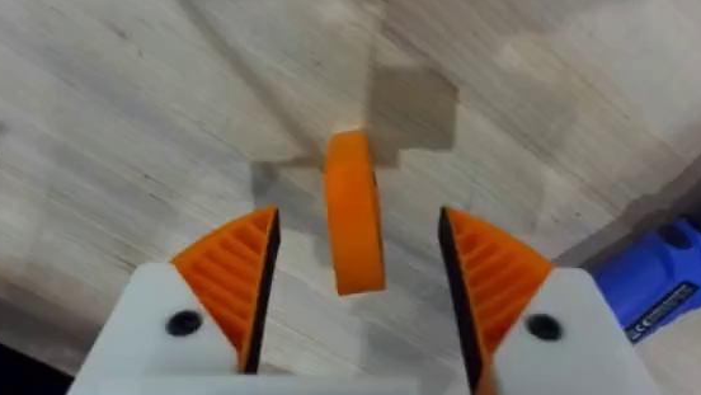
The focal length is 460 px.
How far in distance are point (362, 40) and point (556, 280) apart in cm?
14.0

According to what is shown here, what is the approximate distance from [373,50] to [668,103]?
15.3cm

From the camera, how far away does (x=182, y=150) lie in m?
0.252

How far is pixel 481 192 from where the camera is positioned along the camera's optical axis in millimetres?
260

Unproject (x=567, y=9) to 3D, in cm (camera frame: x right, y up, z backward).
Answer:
(10.2, 8.8, -21.8)

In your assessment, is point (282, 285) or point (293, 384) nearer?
point (293, 384)

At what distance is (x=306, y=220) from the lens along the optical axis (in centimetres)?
27.0

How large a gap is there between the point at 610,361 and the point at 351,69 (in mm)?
167

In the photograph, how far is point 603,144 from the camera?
0.809ft

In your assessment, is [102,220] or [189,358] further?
[102,220]

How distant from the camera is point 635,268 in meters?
0.243

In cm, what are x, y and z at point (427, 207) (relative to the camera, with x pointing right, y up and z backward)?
(4.4, -0.6, -26.5)

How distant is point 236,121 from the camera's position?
0.803 feet

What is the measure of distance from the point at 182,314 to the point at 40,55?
0.554 feet

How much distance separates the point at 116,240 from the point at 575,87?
0.885ft

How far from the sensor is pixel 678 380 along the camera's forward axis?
0.320 m

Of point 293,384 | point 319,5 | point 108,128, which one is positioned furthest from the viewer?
point 108,128

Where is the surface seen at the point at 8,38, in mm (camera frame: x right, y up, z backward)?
(-167, 78, -228)

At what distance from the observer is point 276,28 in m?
0.224

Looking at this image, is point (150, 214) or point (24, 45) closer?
point (24, 45)

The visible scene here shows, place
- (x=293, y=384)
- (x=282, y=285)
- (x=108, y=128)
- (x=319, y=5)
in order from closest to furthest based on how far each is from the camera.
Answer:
1. (x=293, y=384)
2. (x=319, y=5)
3. (x=108, y=128)
4. (x=282, y=285)

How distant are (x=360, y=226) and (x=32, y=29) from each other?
0.188m

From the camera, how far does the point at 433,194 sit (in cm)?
26.1
